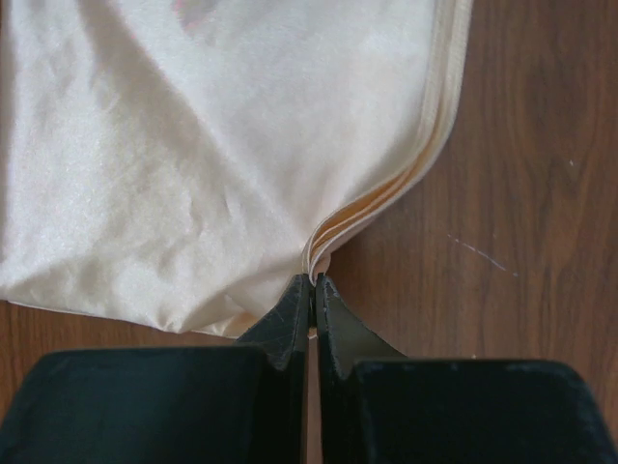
Q: Quick one: depth of the spot at (173, 305) (cm)? Tell me briefly.
A: Around 22.2 cm.
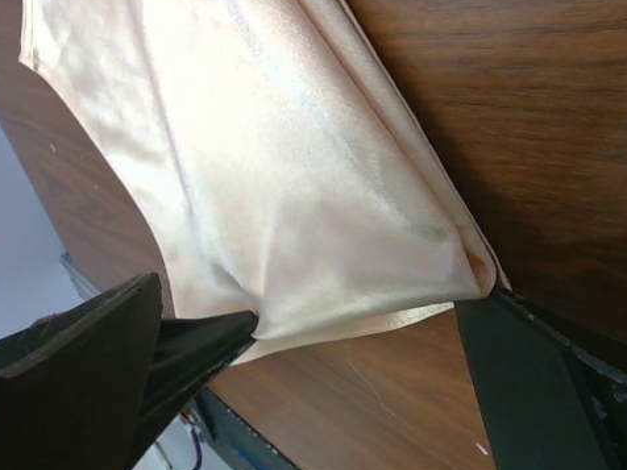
Q: Quick one: depth of the spot at (395, 109) (cm)? Tell me briefly.
A: Around 13.6 cm.
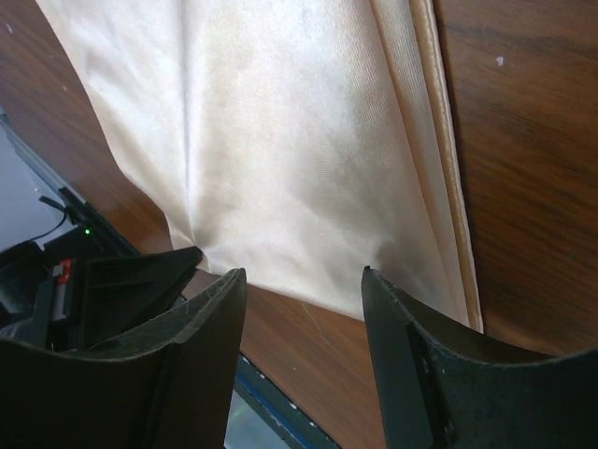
Q: Quick one: depth of the spot at (369, 21) (cm)? Tell me briefly.
A: Around 10.7 cm.
